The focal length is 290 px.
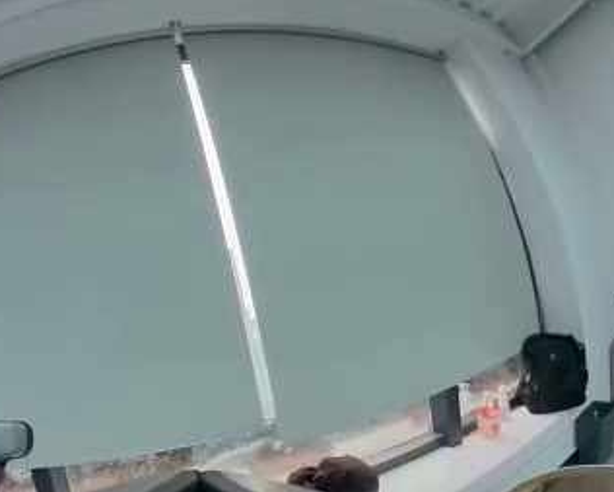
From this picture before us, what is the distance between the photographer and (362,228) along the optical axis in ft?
4.117

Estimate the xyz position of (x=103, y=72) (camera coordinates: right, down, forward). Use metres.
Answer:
(-0.827, -0.858, 1.103)

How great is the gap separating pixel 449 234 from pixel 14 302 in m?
1.842

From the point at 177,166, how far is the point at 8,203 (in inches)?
26.59

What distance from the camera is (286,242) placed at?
1.098 meters

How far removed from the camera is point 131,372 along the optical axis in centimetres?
73.8

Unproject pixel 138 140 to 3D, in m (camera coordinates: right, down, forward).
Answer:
(-0.611, -0.444, 1.033)

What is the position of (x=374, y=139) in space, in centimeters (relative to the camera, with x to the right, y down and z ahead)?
(32.4, -50.0, 147.4)

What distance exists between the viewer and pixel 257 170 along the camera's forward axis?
3.812 feet

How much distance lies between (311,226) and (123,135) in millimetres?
815

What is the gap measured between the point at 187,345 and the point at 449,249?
1.238 m

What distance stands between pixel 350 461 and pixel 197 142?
1312mm

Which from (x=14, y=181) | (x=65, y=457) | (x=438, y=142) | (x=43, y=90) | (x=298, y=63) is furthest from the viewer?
(x=438, y=142)

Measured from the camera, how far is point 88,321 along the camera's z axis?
737 millimetres

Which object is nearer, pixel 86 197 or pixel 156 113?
pixel 86 197

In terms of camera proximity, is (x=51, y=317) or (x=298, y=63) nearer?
(x=51, y=317)

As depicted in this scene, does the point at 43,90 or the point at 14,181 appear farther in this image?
the point at 43,90

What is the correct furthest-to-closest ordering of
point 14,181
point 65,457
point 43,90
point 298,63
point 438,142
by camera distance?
point 438,142
point 298,63
point 43,90
point 14,181
point 65,457

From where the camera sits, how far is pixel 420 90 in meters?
1.825

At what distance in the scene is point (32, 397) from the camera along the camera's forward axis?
1.866ft

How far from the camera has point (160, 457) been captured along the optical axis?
32.44 inches

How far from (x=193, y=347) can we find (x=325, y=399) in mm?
497

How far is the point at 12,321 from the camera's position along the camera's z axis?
0.626m
